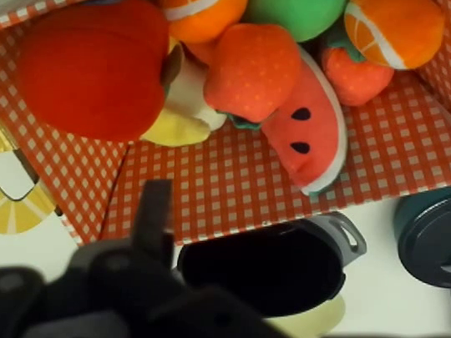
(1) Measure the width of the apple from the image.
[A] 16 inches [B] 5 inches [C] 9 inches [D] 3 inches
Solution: D
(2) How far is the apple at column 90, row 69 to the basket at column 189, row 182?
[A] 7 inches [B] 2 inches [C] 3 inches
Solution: A
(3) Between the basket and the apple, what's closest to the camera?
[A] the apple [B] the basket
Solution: A
